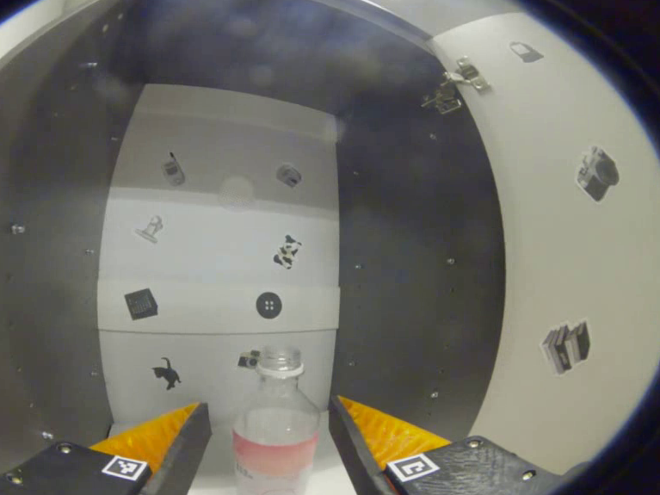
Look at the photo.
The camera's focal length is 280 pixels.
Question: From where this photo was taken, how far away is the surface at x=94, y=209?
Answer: 8.8in

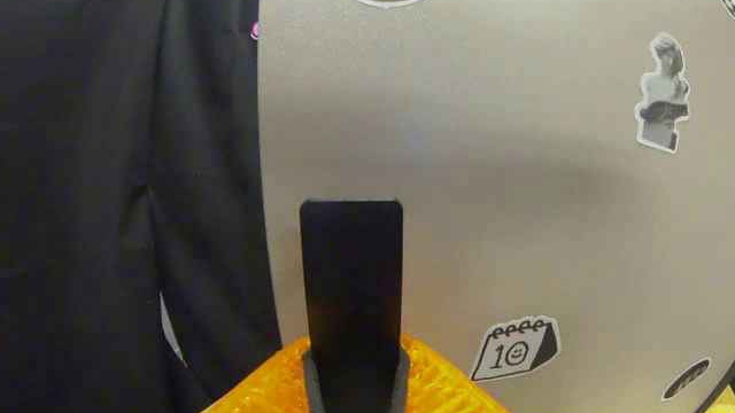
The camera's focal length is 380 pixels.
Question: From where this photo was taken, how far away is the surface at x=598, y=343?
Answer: 5.9in

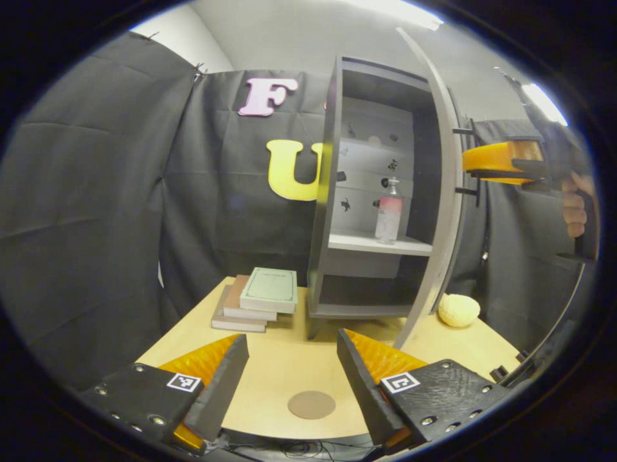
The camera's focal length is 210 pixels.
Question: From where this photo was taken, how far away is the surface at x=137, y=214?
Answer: 24.5in

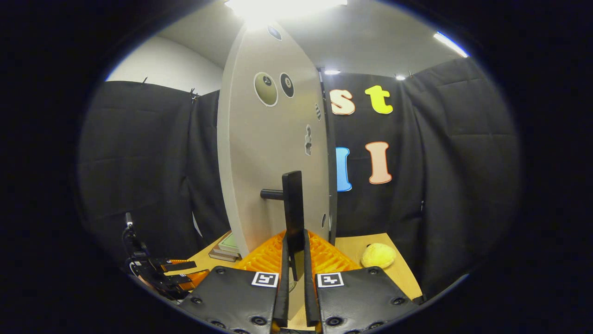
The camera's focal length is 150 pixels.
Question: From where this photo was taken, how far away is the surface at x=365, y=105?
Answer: 33.8in

